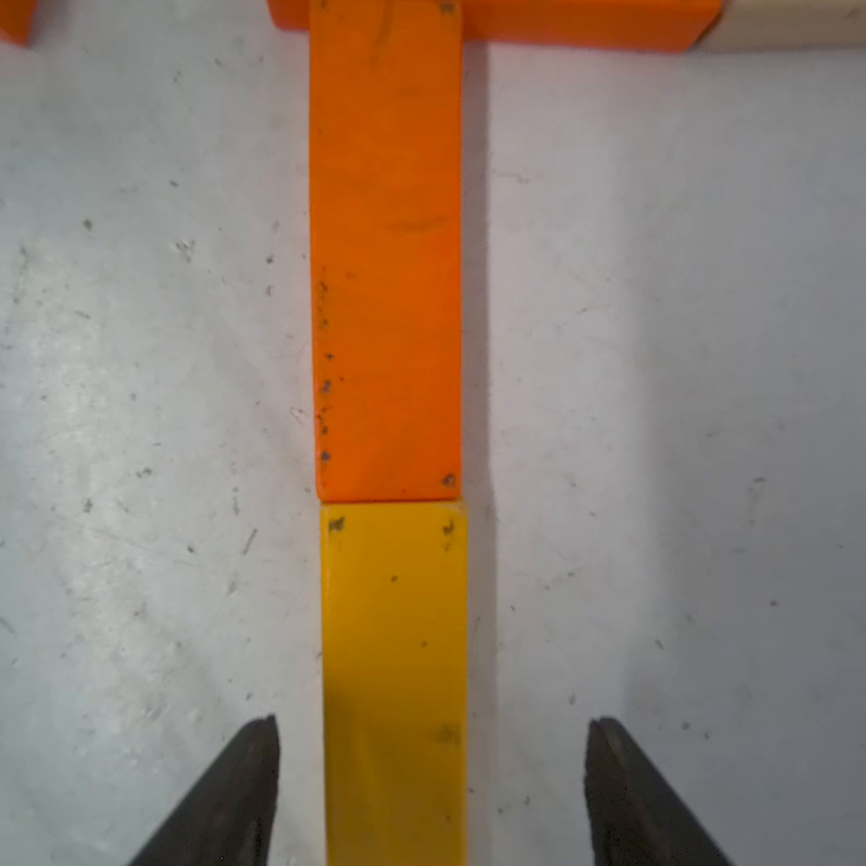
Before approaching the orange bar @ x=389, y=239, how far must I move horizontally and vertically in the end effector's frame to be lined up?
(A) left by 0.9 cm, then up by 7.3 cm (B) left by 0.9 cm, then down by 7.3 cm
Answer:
A
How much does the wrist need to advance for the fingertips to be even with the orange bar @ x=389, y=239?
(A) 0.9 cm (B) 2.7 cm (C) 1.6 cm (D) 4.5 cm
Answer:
D
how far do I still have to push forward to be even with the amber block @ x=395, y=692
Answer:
1.4 cm
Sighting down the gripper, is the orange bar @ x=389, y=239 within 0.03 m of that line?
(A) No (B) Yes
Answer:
A
